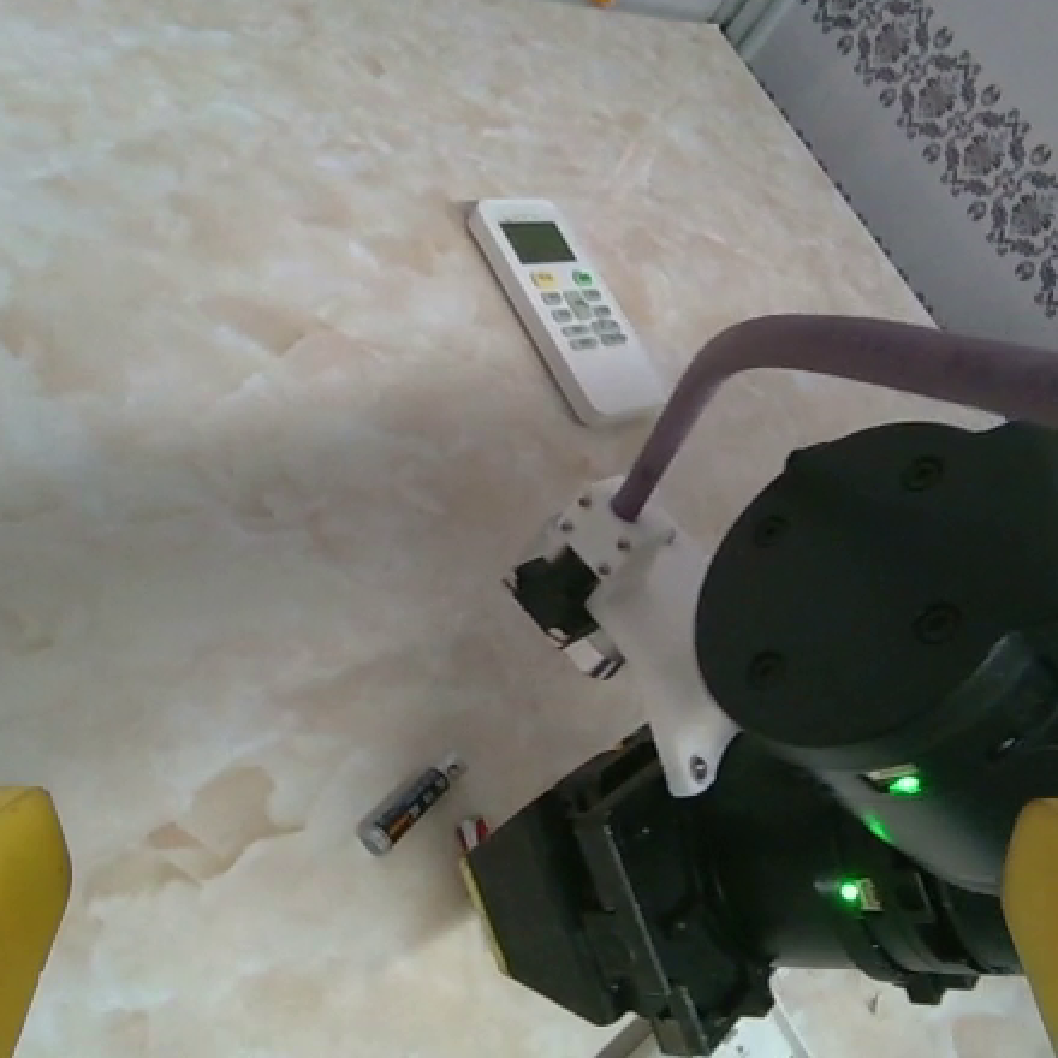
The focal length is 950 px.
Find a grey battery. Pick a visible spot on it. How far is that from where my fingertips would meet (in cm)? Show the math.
Where the fingertips would meet: at (535, 841), depth ~ 9.4 cm
Grey battery: at (395, 813), depth ~ 30.0 cm
Ahead = object depth - fingertip depth = 30.0 - 9.4 = 20.6 cm
Right of the fingertips ~ -4.3 cm
Down from the fingertips ~ 6.7 cm
Straight-line distance = sqrt(ahead**2 + right**2 + down**2) = sqrt(20.6**2 + (-4.3)**2 + 6.7**2) = 22.1 cm
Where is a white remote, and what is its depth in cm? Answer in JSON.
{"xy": [587, 345], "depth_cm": 45.5}
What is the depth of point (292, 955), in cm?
27.2
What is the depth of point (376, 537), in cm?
36.0
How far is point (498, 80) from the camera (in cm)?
56.8
